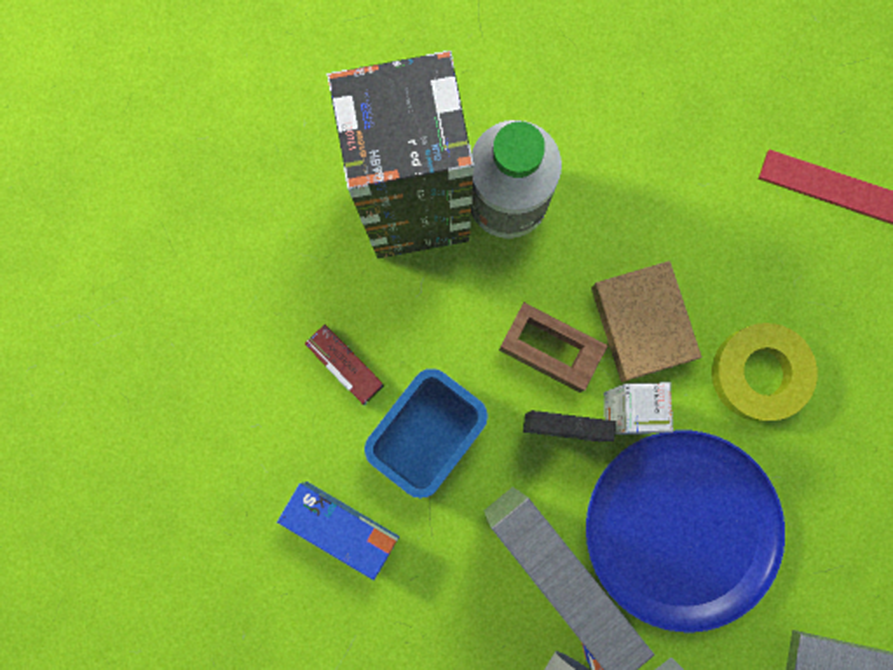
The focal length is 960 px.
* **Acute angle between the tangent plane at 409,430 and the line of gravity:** 90 degrees
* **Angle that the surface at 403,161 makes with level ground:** 0 degrees
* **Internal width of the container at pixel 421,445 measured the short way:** 0.044 meters
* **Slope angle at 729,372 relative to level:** 1 degree
